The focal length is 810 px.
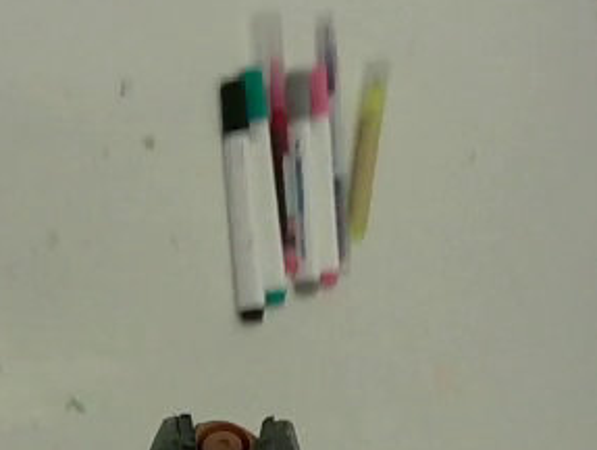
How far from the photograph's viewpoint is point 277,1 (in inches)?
18.09

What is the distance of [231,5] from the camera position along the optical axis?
43.5 cm

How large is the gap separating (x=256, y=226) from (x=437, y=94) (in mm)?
198

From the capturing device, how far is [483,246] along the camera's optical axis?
526mm

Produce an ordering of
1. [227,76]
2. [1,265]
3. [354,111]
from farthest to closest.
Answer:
1. [354,111]
2. [227,76]
3. [1,265]

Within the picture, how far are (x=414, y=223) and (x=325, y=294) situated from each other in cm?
9.2

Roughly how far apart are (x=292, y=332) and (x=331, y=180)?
88mm

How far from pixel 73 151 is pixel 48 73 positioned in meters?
0.035

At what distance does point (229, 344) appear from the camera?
0.375m

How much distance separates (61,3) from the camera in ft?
1.204

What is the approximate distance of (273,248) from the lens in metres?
0.397

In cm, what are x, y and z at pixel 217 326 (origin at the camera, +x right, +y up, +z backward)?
(-3.8, -4.7, -37.3)

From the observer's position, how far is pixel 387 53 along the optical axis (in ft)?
1.682

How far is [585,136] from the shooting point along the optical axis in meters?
0.654

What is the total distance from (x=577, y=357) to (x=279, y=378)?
0.270 m

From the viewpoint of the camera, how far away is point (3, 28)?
345 millimetres

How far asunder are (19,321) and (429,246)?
0.259 meters

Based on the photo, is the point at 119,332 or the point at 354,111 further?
the point at 354,111

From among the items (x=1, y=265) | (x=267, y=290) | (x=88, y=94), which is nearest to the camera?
(x=1, y=265)

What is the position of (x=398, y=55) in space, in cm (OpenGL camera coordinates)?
(6.2, 10.5, -51.9)

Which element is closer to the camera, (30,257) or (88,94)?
(30,257)

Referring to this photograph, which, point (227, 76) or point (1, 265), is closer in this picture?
point (1, 265)

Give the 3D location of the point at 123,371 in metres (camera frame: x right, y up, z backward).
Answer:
(-0.073, -0.062, -0.336)
